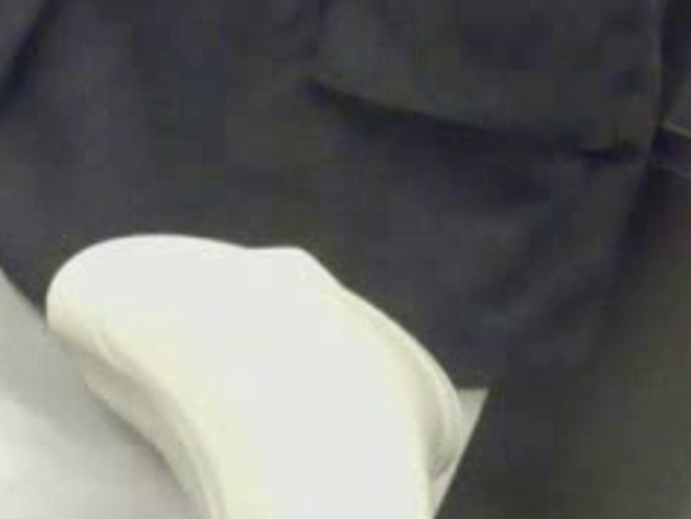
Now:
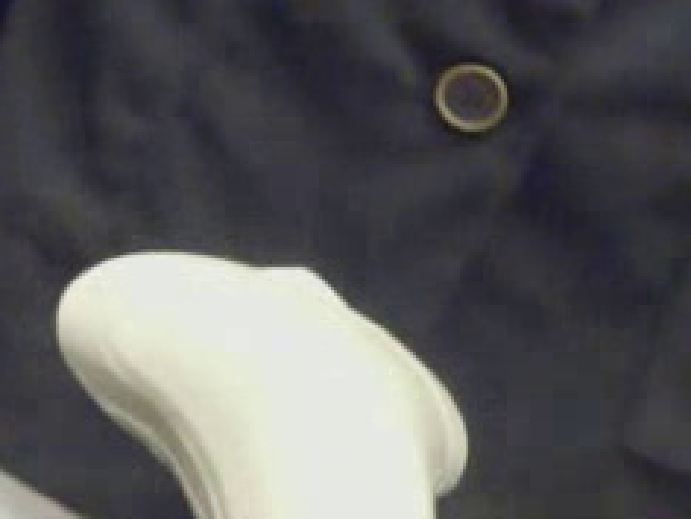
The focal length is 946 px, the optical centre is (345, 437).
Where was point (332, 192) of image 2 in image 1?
out of view
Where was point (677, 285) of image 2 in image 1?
out of view
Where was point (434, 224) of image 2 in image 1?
out of view
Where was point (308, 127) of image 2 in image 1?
out of view
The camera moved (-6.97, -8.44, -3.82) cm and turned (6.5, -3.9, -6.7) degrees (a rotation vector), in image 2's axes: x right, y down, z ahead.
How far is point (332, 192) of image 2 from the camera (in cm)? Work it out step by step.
Match in image 1: out of view, so can't triangulate
Depth by eye ≈ 26.9 cm
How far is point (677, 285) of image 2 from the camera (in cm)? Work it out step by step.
Match in image 1: out of view, so can't triangulate
Depth by eye ≈ 28.3 cm
